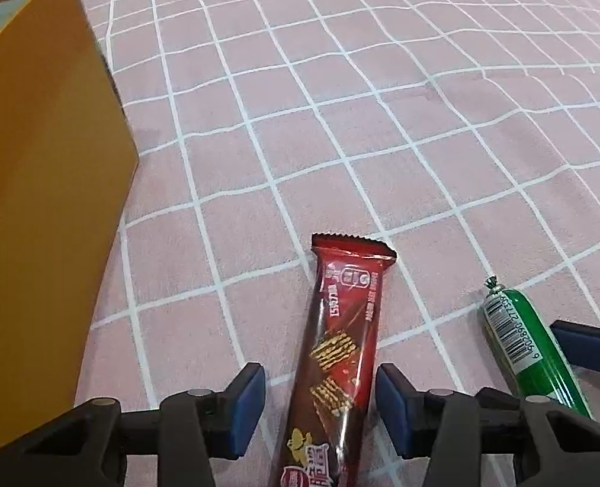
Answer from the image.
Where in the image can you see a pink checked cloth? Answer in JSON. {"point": [437, 111]}
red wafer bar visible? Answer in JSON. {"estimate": true}
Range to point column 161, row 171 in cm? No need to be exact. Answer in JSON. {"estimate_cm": 21}
